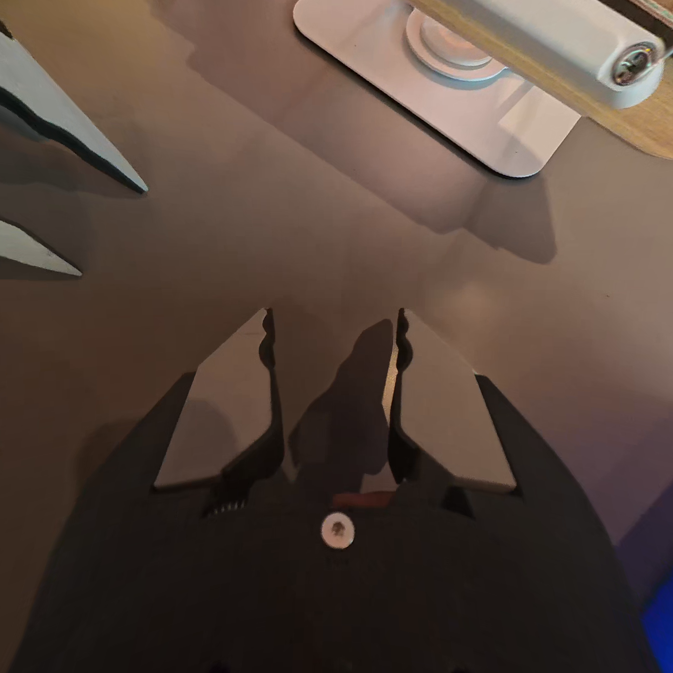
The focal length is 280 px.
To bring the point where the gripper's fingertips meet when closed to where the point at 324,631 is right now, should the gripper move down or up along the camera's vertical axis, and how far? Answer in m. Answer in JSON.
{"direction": "down", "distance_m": 0.055}

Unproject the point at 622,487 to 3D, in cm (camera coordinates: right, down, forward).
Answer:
(15.6, 8.2, 15.4)

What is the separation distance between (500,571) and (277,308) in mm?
137

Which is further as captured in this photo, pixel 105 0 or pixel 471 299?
pixel 105 0

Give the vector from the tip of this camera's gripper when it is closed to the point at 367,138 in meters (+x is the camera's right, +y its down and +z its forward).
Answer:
(0.022, -0.125, 0.044)

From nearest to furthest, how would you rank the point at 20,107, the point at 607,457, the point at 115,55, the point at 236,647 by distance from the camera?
1. the point at 236,647
2. the point at 20,107
3. the point at 607,457
4. the point at 115,55

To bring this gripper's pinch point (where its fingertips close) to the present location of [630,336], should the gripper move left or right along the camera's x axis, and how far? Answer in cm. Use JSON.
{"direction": "right", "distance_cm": 18.7}

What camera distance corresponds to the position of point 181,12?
0.21m

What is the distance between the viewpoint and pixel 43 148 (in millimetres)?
165

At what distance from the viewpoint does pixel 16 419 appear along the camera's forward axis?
12.8 cm

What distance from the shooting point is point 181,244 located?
0.16 metres

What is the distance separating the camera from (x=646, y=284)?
19.3 cm

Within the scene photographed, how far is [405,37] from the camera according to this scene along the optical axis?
0.736ft

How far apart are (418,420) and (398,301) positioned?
4.03 inches

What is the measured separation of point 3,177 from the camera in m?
0.16

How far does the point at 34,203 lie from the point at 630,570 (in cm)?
36.9

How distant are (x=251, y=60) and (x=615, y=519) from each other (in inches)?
14.38

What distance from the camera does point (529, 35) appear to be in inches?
4.27

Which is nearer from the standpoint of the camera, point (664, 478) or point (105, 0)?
point (664, 478)

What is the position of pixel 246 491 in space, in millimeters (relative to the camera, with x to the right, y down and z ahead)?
(-21, 37, 67)

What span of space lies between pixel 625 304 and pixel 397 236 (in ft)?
0.52

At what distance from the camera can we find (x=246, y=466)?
6.5 centimetres

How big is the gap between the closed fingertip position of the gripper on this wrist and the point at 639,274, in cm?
21.5

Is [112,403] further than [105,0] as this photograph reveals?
No

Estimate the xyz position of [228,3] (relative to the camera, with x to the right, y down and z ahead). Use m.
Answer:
(-0.083, -0.255, 0.216)

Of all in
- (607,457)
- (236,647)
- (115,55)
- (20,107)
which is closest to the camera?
(236,647)

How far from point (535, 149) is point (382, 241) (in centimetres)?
14.5
